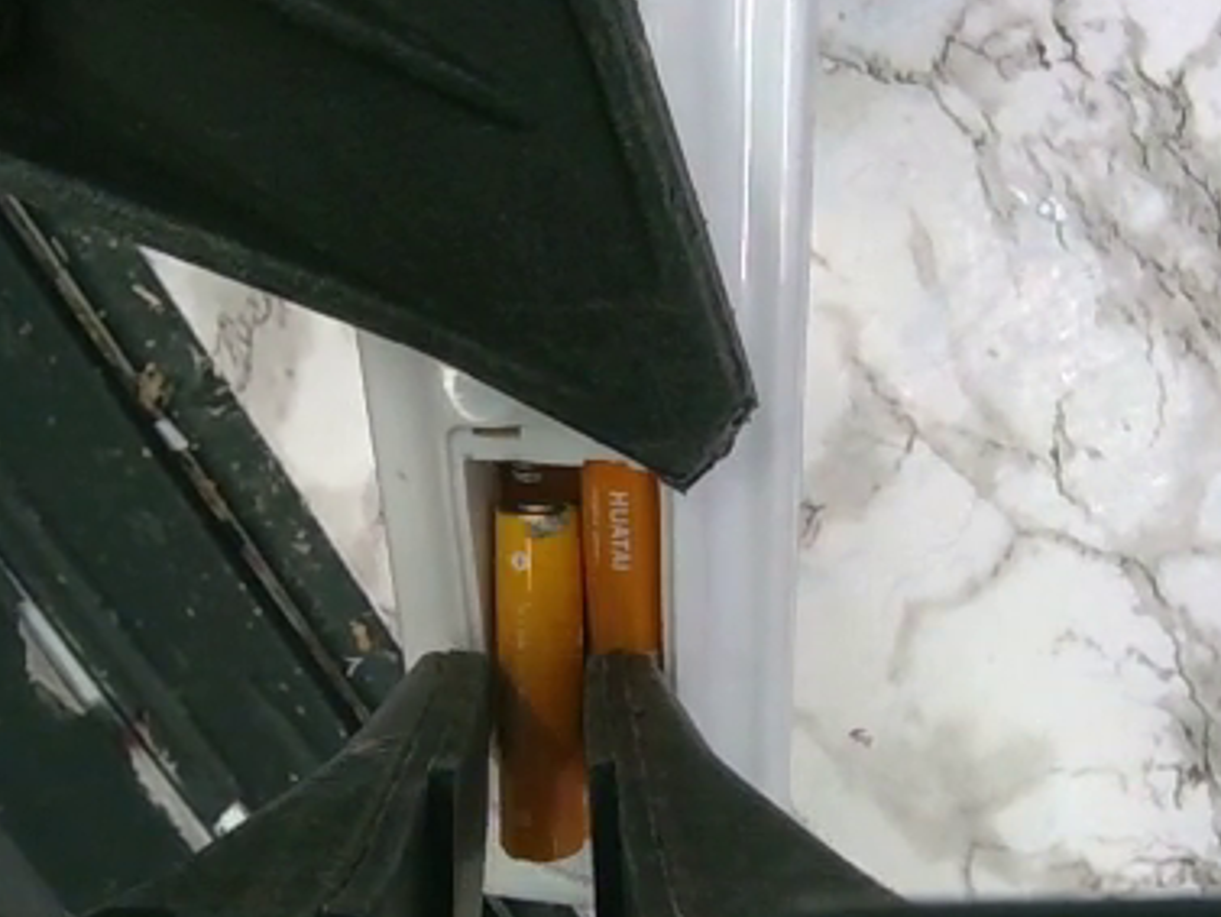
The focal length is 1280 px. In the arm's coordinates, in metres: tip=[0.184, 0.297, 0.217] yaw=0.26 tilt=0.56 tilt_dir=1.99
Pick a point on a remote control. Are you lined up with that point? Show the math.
Remote control: at (736, 205)
Where the gripper would land: (539, 674)
Gap right in the image ≈ 0.022 m
Gap up in the image ≈ 0.054 m
Image right, in the arm's axes = (cos(yaw), sin(yaw)) = (cos(0.26), sin(0.26)) = (0.966, 0.257)
Image up, in the arm's axes = (-sin(yaw), cos(yaw)) = (-0.257, 0.966)
Move = gap right · image right + gap up · image up = 0.022 · (0.966, 0.257) + 0.054 · (-0.257, 0.966) = (0.007, 0.058) m
New position = tip + move = (0.184, 0.297) + (0.007, 0.058) = (0.191, 0.355) m
Length of the move = √(0.007² + 0.058²) = 0.058 m
Lined up (within 0.02 m)? 0.058 ≥ 0.02, so no
